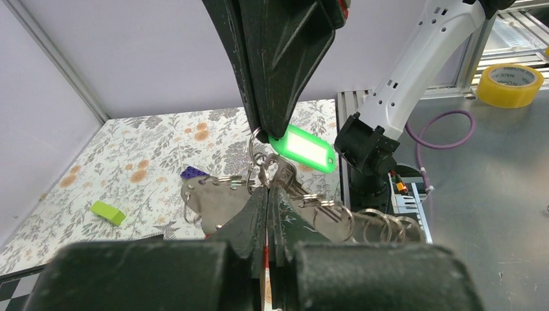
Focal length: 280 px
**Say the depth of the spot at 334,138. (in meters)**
0.630 meters

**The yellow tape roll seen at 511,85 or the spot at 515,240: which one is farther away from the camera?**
the yellow tape roll seen at 511,85

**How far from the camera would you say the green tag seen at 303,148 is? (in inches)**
6.4 inches

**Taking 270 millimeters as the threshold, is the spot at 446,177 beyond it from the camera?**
yes

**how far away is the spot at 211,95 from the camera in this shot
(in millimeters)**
796 millimeters

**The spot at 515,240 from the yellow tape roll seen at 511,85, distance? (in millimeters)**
387 millimeters

